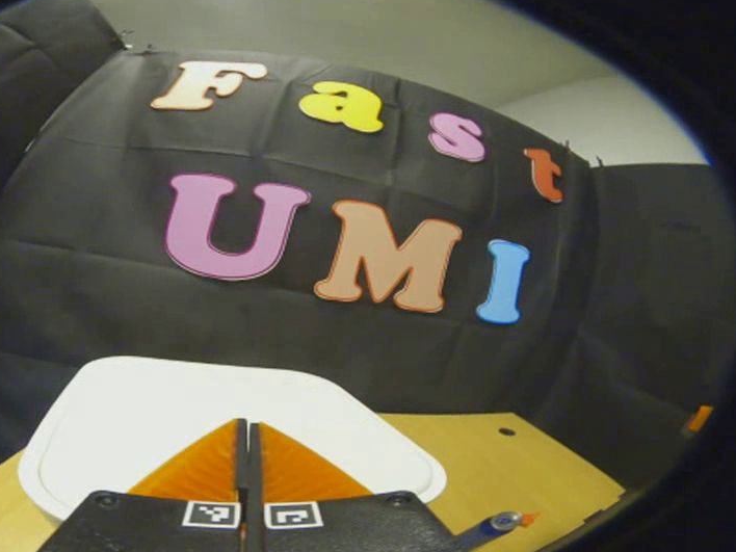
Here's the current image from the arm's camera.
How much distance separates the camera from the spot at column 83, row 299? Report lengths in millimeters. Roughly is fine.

516 millimetres

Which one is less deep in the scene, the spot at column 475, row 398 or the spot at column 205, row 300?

the spot at column 205, row 300

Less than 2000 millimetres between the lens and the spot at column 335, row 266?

yes

